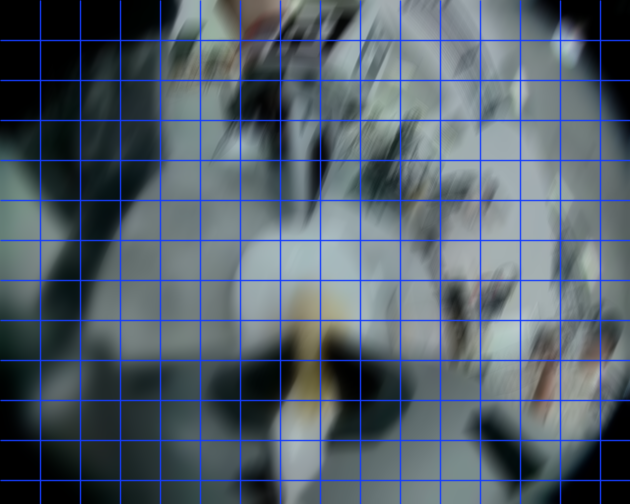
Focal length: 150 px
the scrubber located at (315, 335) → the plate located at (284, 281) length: 6 cm.
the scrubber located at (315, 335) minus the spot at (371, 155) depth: -159 cm.
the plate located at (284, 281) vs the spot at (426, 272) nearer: The plate located at (284, 281).
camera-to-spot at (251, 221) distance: 15 cm.
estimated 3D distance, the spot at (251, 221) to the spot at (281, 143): 8 cm.
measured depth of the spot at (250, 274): 12 cm.
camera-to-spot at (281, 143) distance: 10 cm.
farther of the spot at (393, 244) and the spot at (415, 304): The spot at (393, 244).
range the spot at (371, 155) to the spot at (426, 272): 197 cm.
